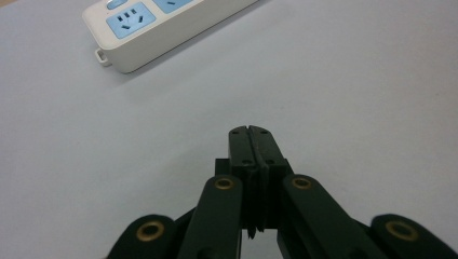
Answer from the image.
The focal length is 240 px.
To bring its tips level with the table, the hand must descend 4 cm.
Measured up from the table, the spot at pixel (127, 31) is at 3 cm.
